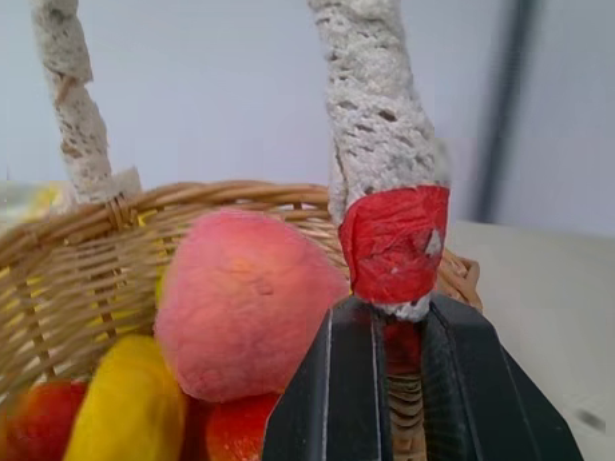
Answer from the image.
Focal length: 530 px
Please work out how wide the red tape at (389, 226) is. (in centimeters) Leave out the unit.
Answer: 1.6
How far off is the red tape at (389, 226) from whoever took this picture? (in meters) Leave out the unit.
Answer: 0.083
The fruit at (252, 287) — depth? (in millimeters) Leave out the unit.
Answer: 172
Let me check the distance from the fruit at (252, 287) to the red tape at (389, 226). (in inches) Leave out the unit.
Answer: 3.8
